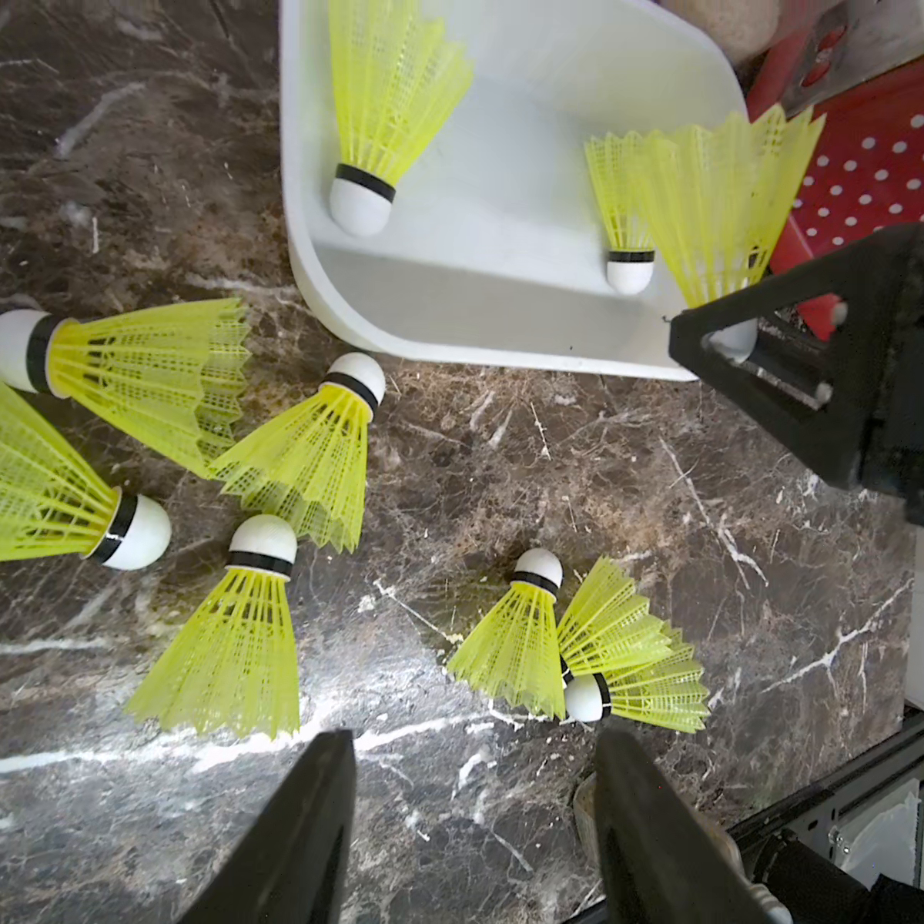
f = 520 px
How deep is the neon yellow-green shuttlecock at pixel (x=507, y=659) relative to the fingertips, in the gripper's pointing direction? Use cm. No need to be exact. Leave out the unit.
12

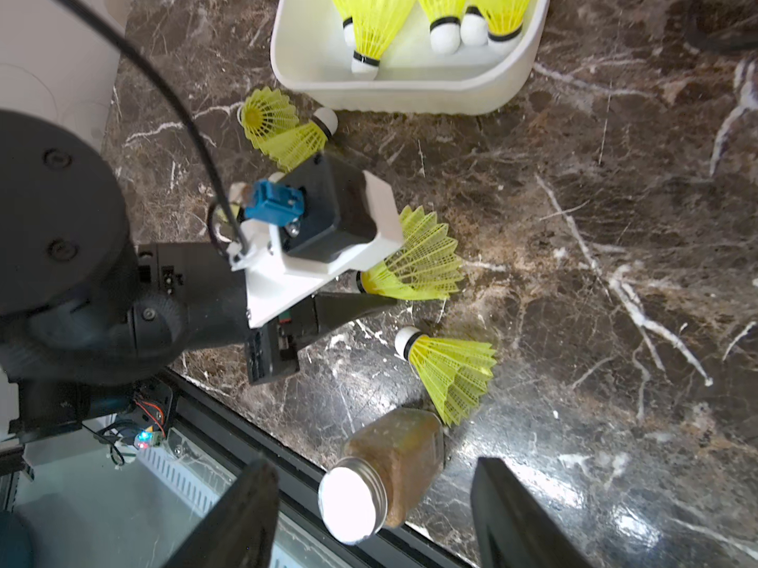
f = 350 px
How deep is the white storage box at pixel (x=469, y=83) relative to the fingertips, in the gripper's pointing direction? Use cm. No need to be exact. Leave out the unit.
21

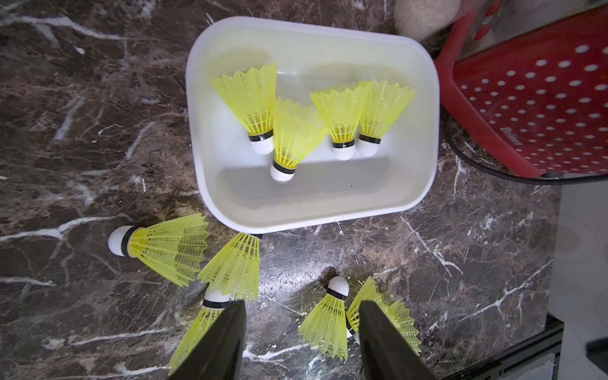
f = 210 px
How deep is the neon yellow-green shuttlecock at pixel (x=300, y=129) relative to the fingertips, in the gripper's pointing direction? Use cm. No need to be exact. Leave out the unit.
14

